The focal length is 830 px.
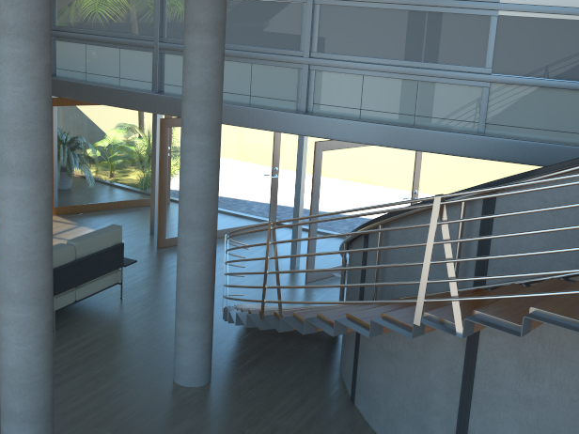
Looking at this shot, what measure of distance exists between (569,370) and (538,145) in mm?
4902

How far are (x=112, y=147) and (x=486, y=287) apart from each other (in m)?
9.50

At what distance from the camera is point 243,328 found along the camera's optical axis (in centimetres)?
984

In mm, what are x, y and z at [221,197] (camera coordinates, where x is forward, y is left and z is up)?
(13125, 1073, 305)

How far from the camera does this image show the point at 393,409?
734cm

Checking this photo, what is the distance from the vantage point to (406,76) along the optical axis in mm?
10810

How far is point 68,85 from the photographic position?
43.7 ft

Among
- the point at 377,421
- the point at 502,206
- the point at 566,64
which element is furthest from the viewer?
the point at 566,64

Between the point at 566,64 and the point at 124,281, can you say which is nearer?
the point at 566,64

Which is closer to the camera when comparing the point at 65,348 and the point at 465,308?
the point at 465,308

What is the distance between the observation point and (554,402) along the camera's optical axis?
19.3 feet

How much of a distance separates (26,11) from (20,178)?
43.5 inches

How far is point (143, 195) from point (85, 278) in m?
5.22

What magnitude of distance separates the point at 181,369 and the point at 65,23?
7.49 meters

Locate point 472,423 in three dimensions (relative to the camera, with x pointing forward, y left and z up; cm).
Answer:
(647, -141, -159)

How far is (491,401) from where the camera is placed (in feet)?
20.6

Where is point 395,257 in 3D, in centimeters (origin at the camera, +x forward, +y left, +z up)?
(718, -91, -35)

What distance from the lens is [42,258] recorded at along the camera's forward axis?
19.3 feet

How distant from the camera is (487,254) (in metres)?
6.14

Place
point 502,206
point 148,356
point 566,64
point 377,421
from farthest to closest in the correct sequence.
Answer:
point 566,64 → point 148,356 → point 377,421 → point 502,206

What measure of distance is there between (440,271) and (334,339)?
3306 mm

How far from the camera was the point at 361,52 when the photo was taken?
11.0 meters

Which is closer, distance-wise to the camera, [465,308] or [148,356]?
[465,308]
